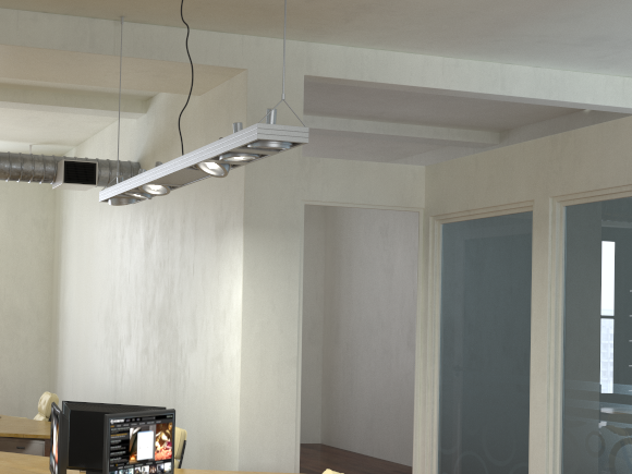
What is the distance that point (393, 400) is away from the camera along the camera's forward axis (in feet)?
48.7

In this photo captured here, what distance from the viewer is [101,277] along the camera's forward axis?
12.2 metres

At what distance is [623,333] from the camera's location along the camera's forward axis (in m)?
7.45

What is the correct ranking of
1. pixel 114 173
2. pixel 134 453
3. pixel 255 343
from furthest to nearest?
1. pixel 114 173
2. pixel 255 343
3. pixel 134 453

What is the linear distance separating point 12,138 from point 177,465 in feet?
21.7

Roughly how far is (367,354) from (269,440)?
7.10 meters

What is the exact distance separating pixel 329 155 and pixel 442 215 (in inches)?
223

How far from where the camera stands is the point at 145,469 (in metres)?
6.45

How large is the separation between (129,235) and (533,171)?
488 cm

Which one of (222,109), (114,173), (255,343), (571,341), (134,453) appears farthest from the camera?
(114,173)

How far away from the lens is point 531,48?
31.1 feet

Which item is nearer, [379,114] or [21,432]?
[21,432]

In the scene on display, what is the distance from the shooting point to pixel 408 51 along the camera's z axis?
9414 mm

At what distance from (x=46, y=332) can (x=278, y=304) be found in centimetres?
693

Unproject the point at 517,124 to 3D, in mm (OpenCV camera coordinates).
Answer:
(2317, -1333, 12802)

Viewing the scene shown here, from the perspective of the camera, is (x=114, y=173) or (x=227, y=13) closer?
(x=227, y=13)

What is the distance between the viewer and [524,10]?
8372 mm

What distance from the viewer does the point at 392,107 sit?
11.7 metres

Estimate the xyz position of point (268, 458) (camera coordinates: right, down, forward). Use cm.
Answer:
(-39, 191, 848)

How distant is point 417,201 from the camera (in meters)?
9.38

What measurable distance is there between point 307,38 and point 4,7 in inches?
106

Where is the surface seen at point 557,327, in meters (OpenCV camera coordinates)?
(1.74, 0.69, 7.95)

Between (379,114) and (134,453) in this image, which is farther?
(379,114)
